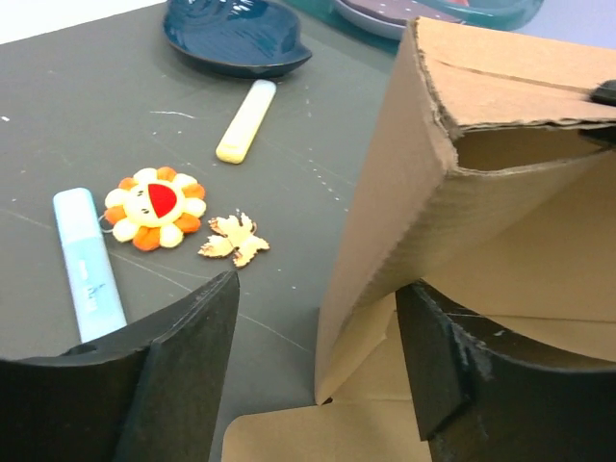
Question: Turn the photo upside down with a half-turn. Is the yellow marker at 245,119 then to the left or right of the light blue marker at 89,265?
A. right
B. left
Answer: B

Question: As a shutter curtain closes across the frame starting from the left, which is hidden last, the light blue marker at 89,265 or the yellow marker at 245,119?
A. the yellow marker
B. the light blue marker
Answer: A

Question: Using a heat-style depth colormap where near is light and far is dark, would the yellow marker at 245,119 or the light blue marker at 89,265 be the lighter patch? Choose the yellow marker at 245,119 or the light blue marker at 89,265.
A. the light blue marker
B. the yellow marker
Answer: A

